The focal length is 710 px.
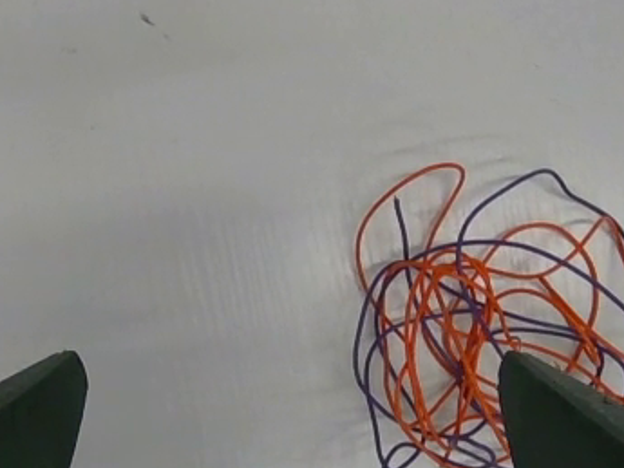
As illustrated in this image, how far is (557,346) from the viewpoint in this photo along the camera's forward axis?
0.30m

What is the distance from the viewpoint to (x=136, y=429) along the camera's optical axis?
0.29m

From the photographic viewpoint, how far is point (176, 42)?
30.0 cm

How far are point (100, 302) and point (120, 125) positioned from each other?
7.5cm

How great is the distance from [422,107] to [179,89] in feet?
0.34

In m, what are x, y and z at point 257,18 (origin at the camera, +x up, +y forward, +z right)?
(0.090, 0.303, -0.025)

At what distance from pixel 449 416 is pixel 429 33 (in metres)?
0.16

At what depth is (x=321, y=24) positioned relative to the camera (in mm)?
304

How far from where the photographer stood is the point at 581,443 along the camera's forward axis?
0.11 meters

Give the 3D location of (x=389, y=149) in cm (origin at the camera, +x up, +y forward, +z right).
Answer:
(3.5, 30.1, 3.1)

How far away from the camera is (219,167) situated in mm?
297

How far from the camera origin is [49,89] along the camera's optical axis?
0.30 metres

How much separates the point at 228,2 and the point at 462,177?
4.83 inches

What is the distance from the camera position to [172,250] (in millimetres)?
294

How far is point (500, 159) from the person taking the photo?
303 mm

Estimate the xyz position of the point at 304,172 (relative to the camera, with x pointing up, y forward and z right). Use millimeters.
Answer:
(25, 299, -5)

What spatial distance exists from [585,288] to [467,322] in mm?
54
